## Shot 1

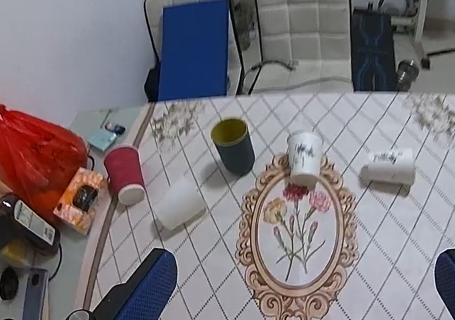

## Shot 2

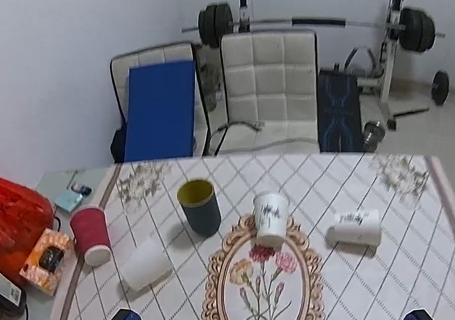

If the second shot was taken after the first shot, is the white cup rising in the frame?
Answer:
No.
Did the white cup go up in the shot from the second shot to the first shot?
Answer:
Yes.
